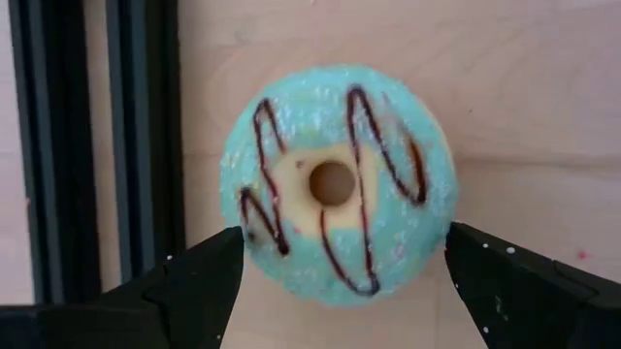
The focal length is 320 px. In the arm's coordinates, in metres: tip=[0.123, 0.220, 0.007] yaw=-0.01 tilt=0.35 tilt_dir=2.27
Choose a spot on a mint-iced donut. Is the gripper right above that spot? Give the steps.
Mint-iced donut: at (335, 184)
Going straight down, the gripper lands at: (342, 232)
Error right in the picture ≈ -0.002 m
Error up in the picture ≈ 0.017 m
Picture right, in the arm's axes = (cos(yaw), sin(yaw)) = (cos(-0.01), sin(-0.01)) = (1.000, -0.010)
Picture up, in the arm's axes = (-sin(yaw), cos(yaw)) = (0.010, 1.000)
Move = error right × picture right + error up × picture up = -0.002 × (1.000, -0.010) + 0.017 × (0.010, 1.000) = (-0.002, 0.017) m
New position = tip + move = (0.123, 0.220) + (-0.002, 0.017) = (0.121, 0.237) m
Length of the move = √((-0.002)² + 0.017²) = 0.017 m
Lined up (within 0.02 m)? 0.017 < 0.02, so yes
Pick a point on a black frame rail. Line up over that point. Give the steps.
Black frame rail: at (136, 145)
Going straight down, the gripper lands at: (342, 232)
Error right in the picture ≈ -0.096 m
Error up in the picture ≈ 0.031 m
Picture right, in the arm's axes = (cos(yaw), sin(yaw)) = (cos(-0.01), sin(-0.01)) = (1.000, -0.010)
Picture up, in the arm's axes = (-sin(yaw), cos(yaw)) = (0.010, 1.000)
Move = error right × picture right + error up × picture up = -0.096 × (1.000, -0.010) + 0.031 × (0.010, 1.000) = (-0.096, 0.032) m
New position = tip + move = (0.123, 0.220) + (-0.096, 0.032) = (0.027, 0.252) m
Length of the move = √((-0.096)² + 0.032²) = 0.101 m
Lined up to begin with (within 0.02 m)? 0.101 ≥ 0.02, so no
